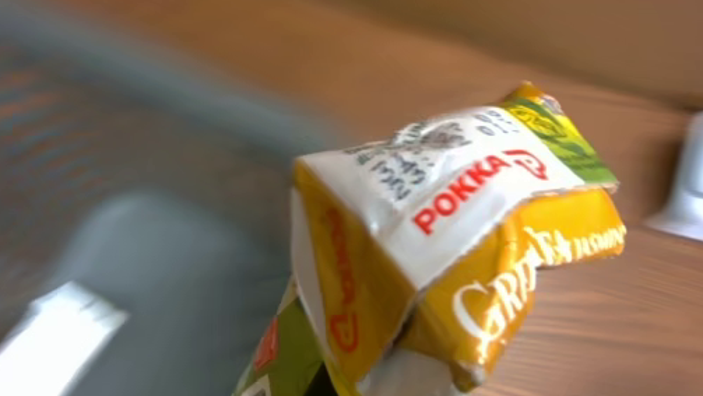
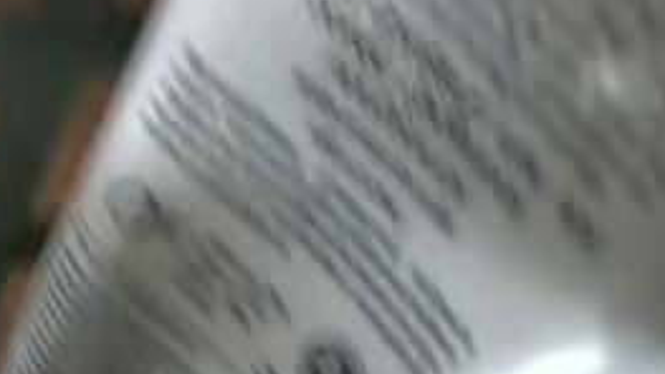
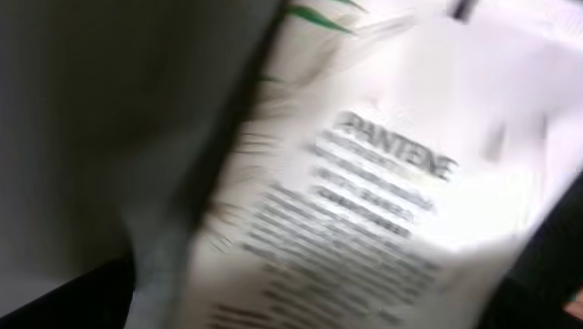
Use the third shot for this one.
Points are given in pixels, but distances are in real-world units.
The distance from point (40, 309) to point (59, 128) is 4.9 cm.
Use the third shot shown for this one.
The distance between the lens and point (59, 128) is 9.1 cm.
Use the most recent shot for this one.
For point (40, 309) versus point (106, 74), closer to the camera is point (40, 309).
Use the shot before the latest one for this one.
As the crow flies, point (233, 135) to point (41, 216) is 4.6 cm.
